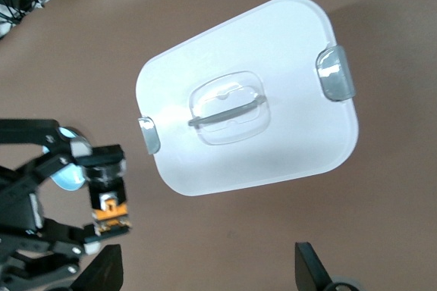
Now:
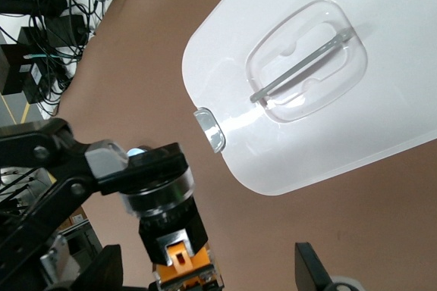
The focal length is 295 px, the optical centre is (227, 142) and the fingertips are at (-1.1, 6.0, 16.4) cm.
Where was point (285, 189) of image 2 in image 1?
[198, 192]
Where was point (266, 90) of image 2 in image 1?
[202, 121]
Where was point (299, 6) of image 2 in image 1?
[236, 70]
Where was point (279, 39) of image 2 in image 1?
[218, 86]
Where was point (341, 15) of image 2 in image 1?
[260, 86]
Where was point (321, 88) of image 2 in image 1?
[238, 128]
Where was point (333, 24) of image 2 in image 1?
[255, 90]
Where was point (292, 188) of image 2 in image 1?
[203, 192]
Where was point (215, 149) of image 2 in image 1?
[150, 151]
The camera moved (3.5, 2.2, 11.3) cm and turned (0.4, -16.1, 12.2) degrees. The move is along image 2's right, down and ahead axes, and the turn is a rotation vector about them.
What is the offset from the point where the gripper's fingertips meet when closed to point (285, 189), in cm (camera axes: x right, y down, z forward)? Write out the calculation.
Match in image 1: (198, 192)
Lens distortion: small
Corrected for the turn = (198, 192) rotated by (-0.4, 16.1, -12.2) degrees = (293, 191)
Disparity in x = 293 - 285 = 8 px, too small to triangulate
Depth by eye: about 37.0 cm
Right of the camera = (x - centre x) * depth / focal length = (285 - 227) * 37.0 / 295 = 7.3 cm
Down from the camera = (y - centre y) * depth / focal length = (189 - 142) * 37.0 / 295 = 5.9 cm
From the fingertips = (right, down, depth) - fingertips = (7.3, 5.9, 37.0) - (-1.1, 6.0, 16.4) = (8.4, -0.1, 20.6) cm
Between the fingers? no
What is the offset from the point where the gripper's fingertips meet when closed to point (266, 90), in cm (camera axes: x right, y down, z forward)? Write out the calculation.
Match in image 1: (202, 121)
Lens distortion: small
Corrected for the turn = (202, 121) rotated by (-0.4, 16.1, -12.2) degrees = (281, 120)
Disparity in y = 120 - 90 = 30 px
Pixels from centre = 120 - 142 = -22 px
Depth = (focal length * move down - pixels from centre * move ahead) / disparity = (295 * 2.2 - (-22) * 11.3) / 30 = (649 - (-248.6)) / 30 = 897.6 / 30 = 29.9 cm
Right of the camera = (x - centre x) * depth / focal length = (266 - 227) * 29.9 / 295 = 4.0 cm
Down from the camera = (y - centre y) * depth / focal length = (90 - 142) * 29.9 / 295 = -5.3 cm
From the fingertips = (right, down, depth) - fingertips = (4.0, -5.3, 29.9) - (-1.1, 6.0, 16.4) = (5.1, -11.3, 13.5) cm
Between the fingers? no
